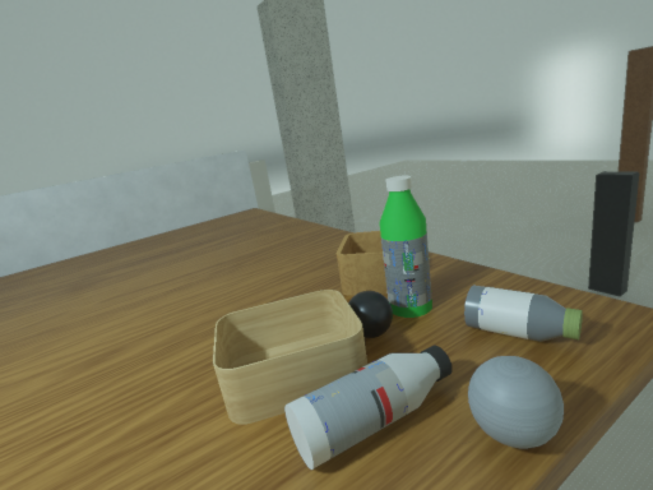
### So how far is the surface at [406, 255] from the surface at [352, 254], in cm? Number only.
11.1

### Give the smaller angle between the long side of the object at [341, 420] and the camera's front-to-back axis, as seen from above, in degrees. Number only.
65

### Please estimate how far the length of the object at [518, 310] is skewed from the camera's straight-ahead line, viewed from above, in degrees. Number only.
49

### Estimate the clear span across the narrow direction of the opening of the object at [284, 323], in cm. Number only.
11.4

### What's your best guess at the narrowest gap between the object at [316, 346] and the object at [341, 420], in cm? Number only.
1.7

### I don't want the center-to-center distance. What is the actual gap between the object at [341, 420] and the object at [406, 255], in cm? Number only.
11.4

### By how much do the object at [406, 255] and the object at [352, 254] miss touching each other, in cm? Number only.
2.2

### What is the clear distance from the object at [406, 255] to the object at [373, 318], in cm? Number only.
2.4

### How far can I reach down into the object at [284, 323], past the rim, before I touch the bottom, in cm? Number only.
5.9

